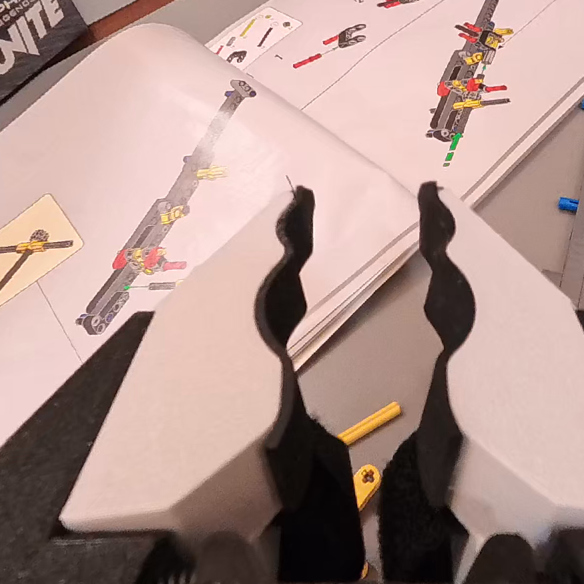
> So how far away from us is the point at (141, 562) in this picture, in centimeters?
roughly 6.4 cm
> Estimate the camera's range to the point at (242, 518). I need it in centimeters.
roughly 7.1 cm
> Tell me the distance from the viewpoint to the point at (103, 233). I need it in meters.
roughly 0.260 m
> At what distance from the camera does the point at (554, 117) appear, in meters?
roughly 0.239 m
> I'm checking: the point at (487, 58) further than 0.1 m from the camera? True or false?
true
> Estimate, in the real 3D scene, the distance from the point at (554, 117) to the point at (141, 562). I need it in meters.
roughly 0.254 m
